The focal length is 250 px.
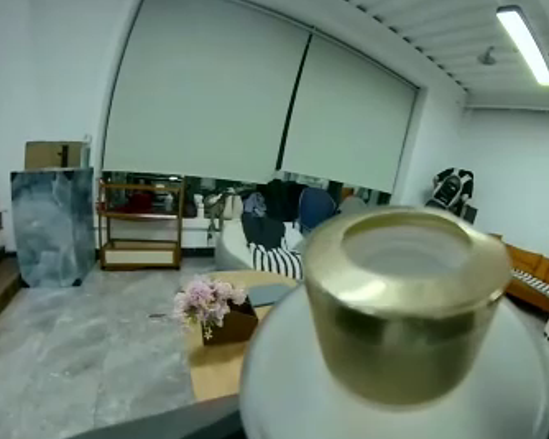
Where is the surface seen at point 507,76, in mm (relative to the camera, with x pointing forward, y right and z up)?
(2001, 2583, 1977)

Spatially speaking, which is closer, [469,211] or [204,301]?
[204,301]

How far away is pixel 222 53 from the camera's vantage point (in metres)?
2.357

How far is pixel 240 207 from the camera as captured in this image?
2.592m

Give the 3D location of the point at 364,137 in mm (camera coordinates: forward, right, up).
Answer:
(2917, 1032, 1049)

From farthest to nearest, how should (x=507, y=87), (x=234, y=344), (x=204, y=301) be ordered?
(x=507, y=87) > (x=234, y=344) > (x=204, y=301)

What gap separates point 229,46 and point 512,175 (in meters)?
3.624

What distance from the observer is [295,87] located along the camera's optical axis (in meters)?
2.616

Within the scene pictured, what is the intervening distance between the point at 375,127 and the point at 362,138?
246 mm

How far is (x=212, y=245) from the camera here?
2.551 meters

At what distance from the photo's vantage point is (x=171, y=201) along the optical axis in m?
2.478

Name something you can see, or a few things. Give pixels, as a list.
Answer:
- gold cylindrical cap (400,324)

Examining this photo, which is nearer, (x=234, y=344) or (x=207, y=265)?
(x=234, y=344)

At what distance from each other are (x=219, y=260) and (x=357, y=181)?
1.922 metres

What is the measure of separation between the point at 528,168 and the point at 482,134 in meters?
0.922

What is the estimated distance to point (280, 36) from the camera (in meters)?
2.435

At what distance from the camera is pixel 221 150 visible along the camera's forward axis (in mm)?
2598

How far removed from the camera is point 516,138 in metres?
2.219
